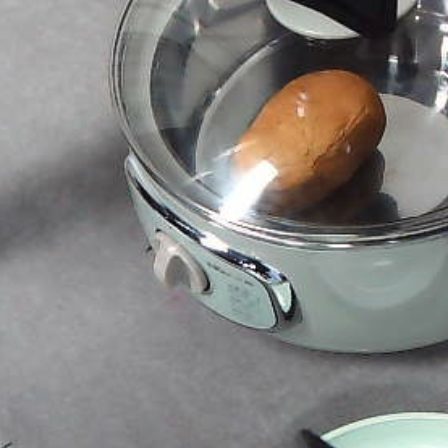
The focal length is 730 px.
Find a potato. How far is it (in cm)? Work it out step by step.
Location: (317, 126)
Edges: (268, 180), (367, 82)
Size in the image = sqrt((367 - 268)^2 + (180 - 82)^2) = 139 px
Actual size ≈ 7.3 cm
Distance = focal length * actual size / size in the image = 730 * 7.3 / 139 = 38.3 cm
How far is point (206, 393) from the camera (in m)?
0.435
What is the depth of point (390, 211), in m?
0.423
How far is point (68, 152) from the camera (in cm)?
55.0
